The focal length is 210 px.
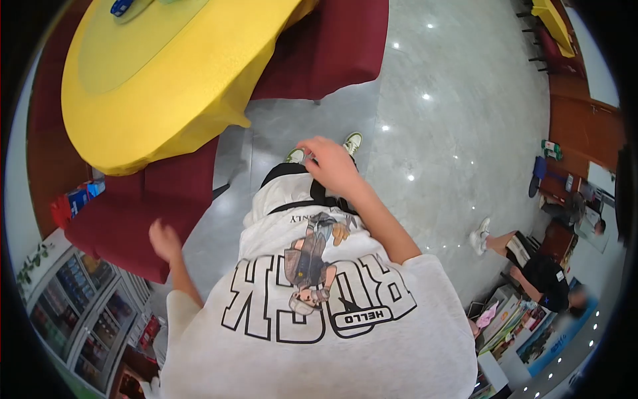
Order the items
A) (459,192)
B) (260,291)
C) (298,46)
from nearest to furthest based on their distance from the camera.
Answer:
(260,291), (298,46), (459,192)

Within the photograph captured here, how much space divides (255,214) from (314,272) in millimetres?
273

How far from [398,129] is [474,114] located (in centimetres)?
94.9

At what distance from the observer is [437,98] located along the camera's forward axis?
1.305m

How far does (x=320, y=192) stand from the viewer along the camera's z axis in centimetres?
42.6

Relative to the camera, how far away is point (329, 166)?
0.354 m

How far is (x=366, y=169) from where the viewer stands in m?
1.475

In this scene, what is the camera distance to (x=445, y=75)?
1224mm

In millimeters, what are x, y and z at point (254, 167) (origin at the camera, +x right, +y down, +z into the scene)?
(-467, -201, 1393)

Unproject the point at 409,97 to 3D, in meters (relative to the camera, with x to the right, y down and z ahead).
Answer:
(0.665, -0.738, 1.302)

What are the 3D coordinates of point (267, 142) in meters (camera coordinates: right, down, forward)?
(-0.360, -0.367, 1.346)

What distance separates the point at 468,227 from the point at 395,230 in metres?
2.169

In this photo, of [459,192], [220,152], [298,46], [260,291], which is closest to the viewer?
[260,291]

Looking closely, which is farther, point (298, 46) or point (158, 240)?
point (298, 46)

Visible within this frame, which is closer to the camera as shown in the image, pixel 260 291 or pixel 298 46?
pixel 260 291

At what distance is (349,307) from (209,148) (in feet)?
3.072

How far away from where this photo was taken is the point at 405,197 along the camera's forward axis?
159.6 centimetres

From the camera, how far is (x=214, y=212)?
1520 millimetres

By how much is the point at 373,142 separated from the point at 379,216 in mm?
1164

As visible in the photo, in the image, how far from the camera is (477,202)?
1.778 metres

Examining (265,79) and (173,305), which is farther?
(265,79)

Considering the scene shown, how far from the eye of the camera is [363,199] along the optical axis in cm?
36.0

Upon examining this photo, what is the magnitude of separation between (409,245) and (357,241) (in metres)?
0.129
